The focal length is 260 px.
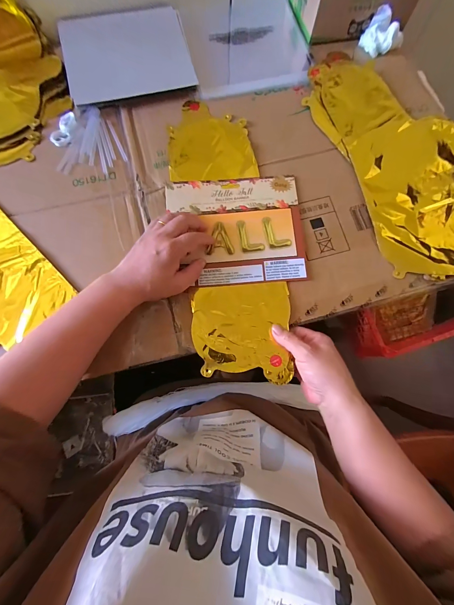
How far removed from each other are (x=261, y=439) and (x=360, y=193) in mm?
383

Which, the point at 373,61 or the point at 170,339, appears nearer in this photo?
the point at 170,339

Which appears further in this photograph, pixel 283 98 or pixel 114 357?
pixel 283 98

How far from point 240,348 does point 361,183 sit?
0.31 m

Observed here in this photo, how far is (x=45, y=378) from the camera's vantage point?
24.1cm

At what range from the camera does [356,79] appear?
426 millimetres

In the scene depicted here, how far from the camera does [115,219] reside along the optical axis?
0.37 metres

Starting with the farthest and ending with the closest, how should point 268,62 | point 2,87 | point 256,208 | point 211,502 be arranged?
point 268,62 → point 2,87 → point 256,208 → point 211,502

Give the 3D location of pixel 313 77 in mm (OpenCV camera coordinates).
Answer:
(145, -376, 434)

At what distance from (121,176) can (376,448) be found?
48.1cm

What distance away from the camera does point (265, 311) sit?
35.2 centimetres

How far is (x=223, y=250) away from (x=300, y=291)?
0.12m

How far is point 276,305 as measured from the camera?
0.35 metres

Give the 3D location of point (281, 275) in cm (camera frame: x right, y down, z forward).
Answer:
(7.6, -3.8, 36.0)

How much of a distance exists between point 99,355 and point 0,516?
16.9cm

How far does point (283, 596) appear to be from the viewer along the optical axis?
0.16m

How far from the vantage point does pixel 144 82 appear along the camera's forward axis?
496 mm

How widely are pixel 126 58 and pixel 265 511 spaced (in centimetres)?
71.0

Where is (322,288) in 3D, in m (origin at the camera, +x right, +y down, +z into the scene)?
(0.132, -0.019, 0.359)

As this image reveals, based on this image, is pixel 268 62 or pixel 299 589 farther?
pixel 268 62

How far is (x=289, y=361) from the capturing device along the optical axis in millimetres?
338

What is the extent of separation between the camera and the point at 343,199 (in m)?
0.39

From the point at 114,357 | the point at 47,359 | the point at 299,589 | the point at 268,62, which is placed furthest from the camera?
the point at 268,62
